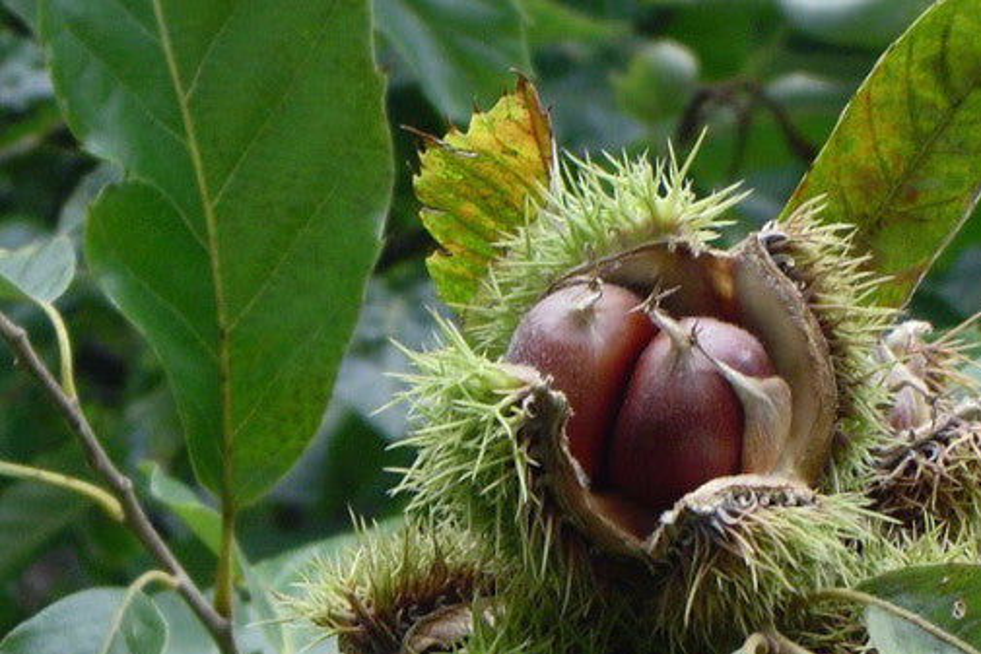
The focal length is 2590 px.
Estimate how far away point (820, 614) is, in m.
0.34
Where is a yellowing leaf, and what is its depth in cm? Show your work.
Pixel: (482, 187)
Edge pixels: (438, 294), (529, 82)
Size in the image = sqrt((529 - 438)^2 + (294 - 82)^2) = 231 px
Actual size ≈ 3.4 cm
Depth = focal length * actual size / size in the image = 2590 * 3.4 / 231 = 38.1 cm
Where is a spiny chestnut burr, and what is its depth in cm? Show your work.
Pixel: (649, 391)
Edge pixels: (523, 317), (770, 457)
Size in the image = sqrt((770 - 523)^2 + (457 - 317)^2) = 284 px
Actual size ≈ 3.7 cm
Depth = focal length * actual size / size in the image = 2590 * 3.7 / 284 = 33.7 cm
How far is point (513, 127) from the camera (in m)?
0.37
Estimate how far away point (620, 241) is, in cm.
34.7
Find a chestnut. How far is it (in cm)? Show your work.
Pixel: (585, 356)
Edge pixels: (581, 282), (589, 478)
Size in the image = sqrt((589 - 581)^2 + (478 - 282)^2) = 196 px
Actual size ≈ 2.5 cm
Depth = focal length * actual size / size in the image = 2590 * 2.5 / 196 = 33.0 cm
